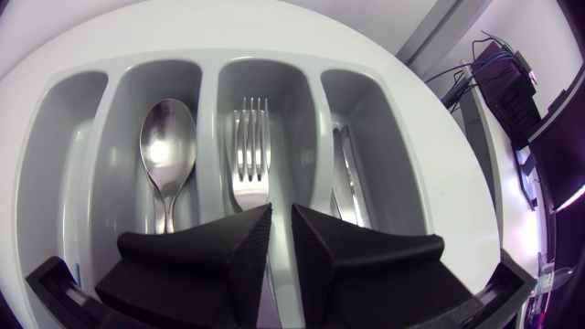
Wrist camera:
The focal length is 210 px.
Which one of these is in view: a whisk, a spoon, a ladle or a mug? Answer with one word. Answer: Spoon
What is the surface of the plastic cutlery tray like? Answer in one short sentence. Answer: The tray has a smooth, slightly shiny surface with no pattern.
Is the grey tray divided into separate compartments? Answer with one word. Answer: Yes
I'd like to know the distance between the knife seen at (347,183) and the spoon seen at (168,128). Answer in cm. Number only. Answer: 13.8
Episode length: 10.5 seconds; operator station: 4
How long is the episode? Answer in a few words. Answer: 10.5 seconds
